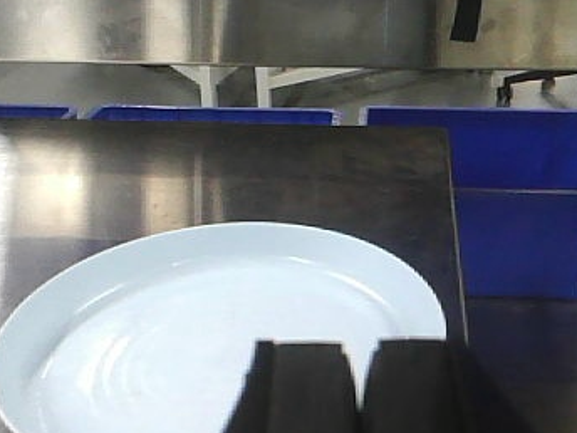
**Question:** Measure the straight-line distance from pixel column 17, row 339 to the open blue crate @ column 574, row 202. (in inches)
**Answer:** approximately 34.1 inches

**Question:** Going by depth from the camera, is pixel column 19, row 365 the nearer one relative to pixel column 562, row 415? Return a boolean.
**Answer:** true

**Question:** In three-dimensional space, how far apart are pixel column 576, row 224 and pixel column 552, row 140, in inches?
**Answer:** approximately 13.3 inches

**Question:** How long would a straight line from pixel column 562, row 415 to pixel column 250, row 269 be, in inches?
**Answer:** approximately 25.2 inches

**Question:** What's the depth to pixel column 24, row 354, in inches?
**Answer:** approximately 13.9 inches

**Question:** Which is farther from the spot the photo was taken from, pixel column 576, row 224 or pixel column 552, row 140?
**Answer:** pixel column 552, row 140

**Question:** Checking: how far is the open blue crate @ column 574, row 202 from my camera right now, in inches?
**Answer:** approximately 42.1 inches

**Question:** which is nearer, pixel column 250, row 269 or pixel column 17, row 339
**Answer:** pixel column 17, row 339

